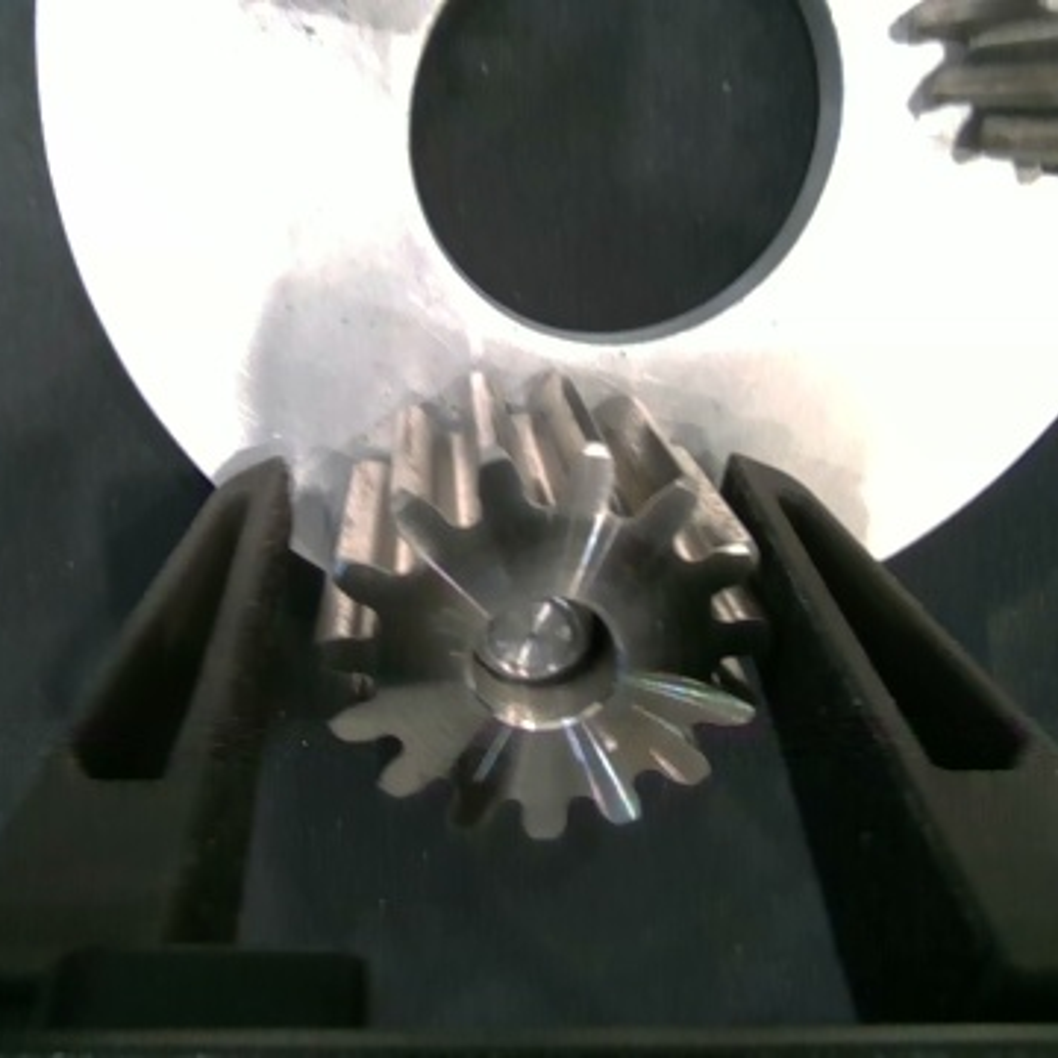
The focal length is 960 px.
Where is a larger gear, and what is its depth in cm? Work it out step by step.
Position in the image: (542, 615)
Endpoints: (336, 560), (744, 650)
Apparent size = sqrt((744 - 336)^2 + (650 - 560)^2) = 418 px
Physical size: about 4.5 cm
Distance from the camera = focal length * physical size / apparent size = 960 * 4.5 / 418 = 10.3 cm
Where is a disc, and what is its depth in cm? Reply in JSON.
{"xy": [903, 348], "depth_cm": 12.0}
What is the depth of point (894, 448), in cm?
12.5
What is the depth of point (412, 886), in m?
0.169
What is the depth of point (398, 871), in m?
0.167
